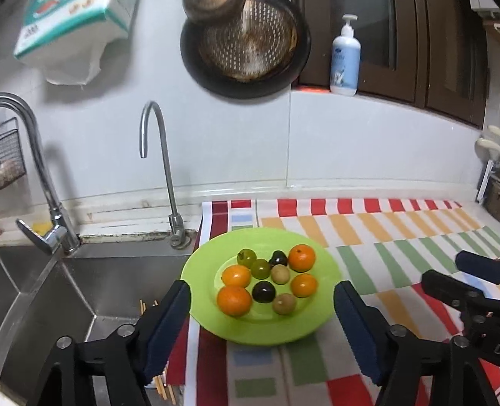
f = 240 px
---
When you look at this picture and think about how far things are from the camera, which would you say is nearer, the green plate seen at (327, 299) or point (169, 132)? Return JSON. {"result": "green plate seen at (327, 299)"}
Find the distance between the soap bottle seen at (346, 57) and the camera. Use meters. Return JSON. {"result_m": 0.384}
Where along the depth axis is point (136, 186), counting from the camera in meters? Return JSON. {"result_m": 0.473}
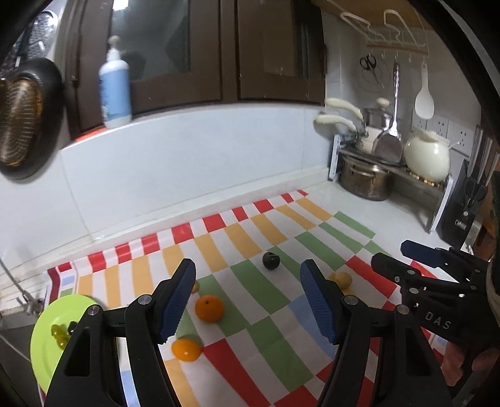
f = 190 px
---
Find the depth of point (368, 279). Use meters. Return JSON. {"result_m": 0.275}
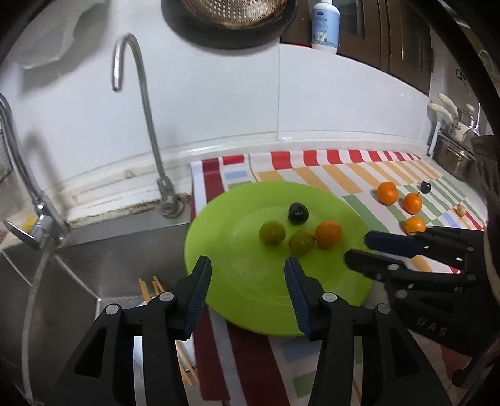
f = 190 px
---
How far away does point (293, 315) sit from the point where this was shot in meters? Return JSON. {"result_m": 0.145}
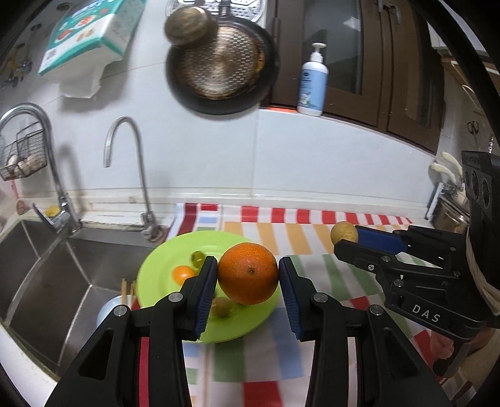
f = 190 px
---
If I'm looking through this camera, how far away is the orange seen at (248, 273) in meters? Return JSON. {"result_m": 0.111}
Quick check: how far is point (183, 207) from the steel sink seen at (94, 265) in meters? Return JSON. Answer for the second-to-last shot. {"result_m": 0.234}
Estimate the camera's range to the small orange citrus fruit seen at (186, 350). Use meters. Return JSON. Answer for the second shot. {"result_m": 0.174}
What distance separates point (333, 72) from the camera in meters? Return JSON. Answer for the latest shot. {"result_m": 0.374}
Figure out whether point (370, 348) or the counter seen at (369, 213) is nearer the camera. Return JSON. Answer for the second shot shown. {"result": "point (370, 348)"}
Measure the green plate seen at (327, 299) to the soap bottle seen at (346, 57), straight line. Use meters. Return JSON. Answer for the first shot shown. {"result_m": 0.445}
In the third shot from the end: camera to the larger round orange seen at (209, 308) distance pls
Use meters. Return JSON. {"result_m": 0.223}
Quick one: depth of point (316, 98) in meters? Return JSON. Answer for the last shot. {"result_m": 0.354}
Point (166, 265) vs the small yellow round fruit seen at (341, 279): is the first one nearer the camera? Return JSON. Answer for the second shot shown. {"result": false}
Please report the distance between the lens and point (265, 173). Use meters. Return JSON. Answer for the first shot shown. {"result_m": 0.486}
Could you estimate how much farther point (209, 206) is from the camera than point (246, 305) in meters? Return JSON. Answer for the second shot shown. {"result_m": 0.167}
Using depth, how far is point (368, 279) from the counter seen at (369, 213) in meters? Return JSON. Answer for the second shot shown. {"result_m": 0.246}
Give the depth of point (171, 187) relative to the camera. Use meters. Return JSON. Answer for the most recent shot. {"result_m": 0.438}
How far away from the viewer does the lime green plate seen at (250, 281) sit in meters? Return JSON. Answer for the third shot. {"result_m": 0.182}
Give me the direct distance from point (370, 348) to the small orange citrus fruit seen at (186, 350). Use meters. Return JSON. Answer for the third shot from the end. {"result_m": 0.240}
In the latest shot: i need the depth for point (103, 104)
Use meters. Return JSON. {"result_m": 0.307}
